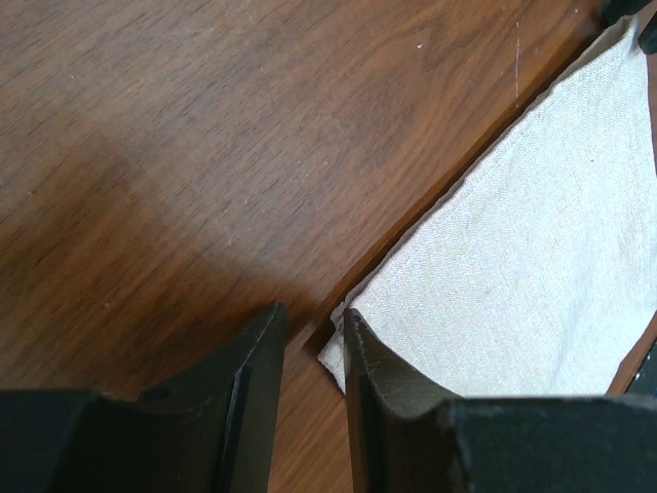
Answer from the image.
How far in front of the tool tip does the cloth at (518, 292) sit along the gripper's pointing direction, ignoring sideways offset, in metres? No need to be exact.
Close to 0.06 metres.

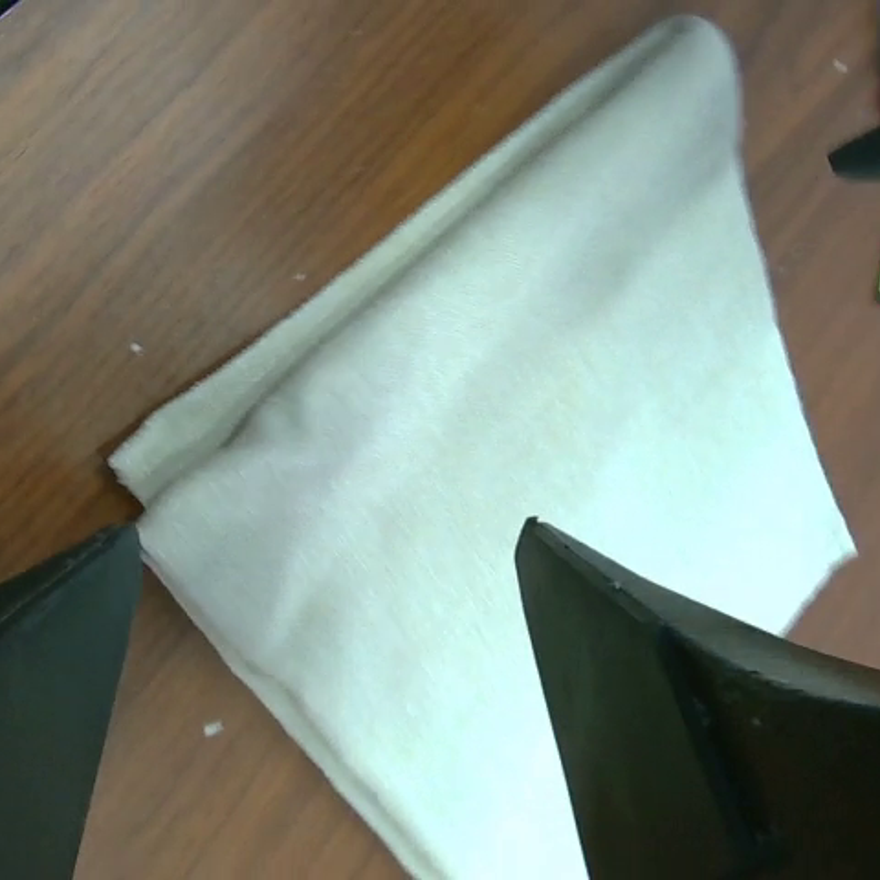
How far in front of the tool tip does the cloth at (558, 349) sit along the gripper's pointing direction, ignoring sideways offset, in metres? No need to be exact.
Close to 0.10 metres.

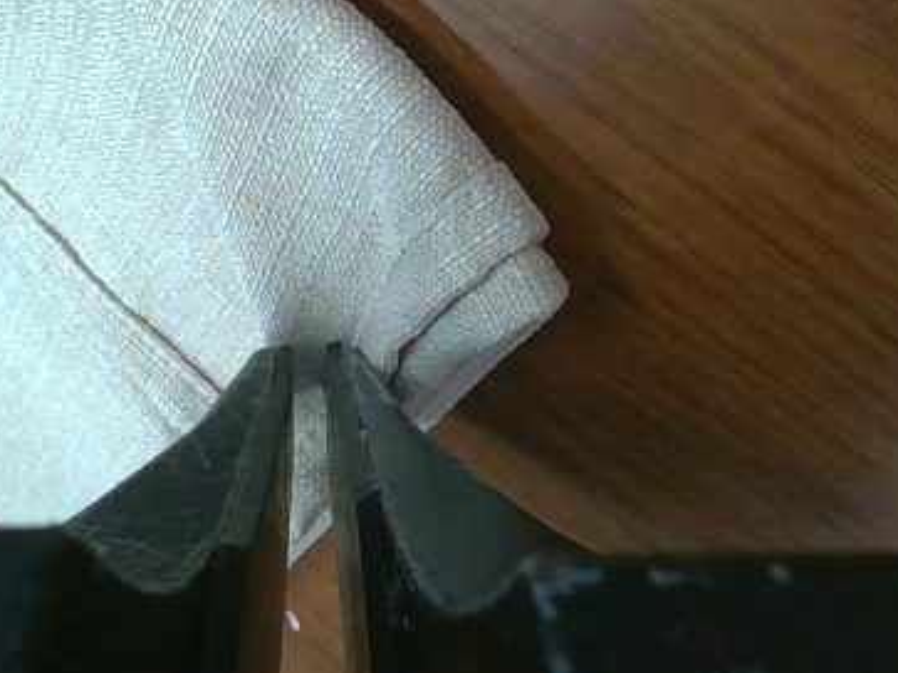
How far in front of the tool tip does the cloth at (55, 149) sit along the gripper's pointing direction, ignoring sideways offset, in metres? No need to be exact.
Close to 0.03 metres.

